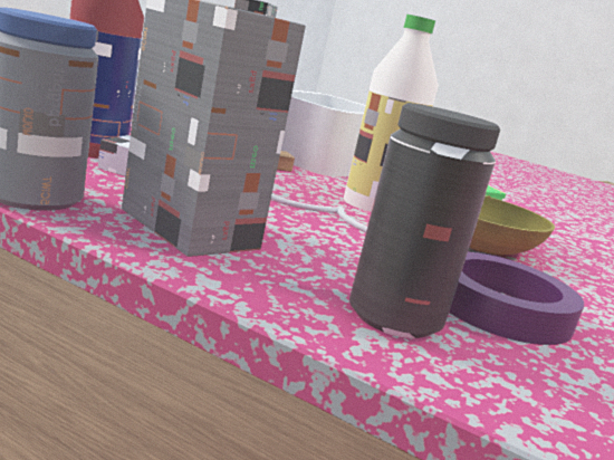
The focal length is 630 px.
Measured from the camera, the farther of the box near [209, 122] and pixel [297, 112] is pixel [297, 112].
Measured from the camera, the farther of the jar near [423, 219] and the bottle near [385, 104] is the bottle.
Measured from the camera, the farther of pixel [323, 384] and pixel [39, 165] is pixel [39, 165].
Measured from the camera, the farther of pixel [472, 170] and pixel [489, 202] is pixel [489, 202].
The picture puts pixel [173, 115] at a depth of 432 millimeters.
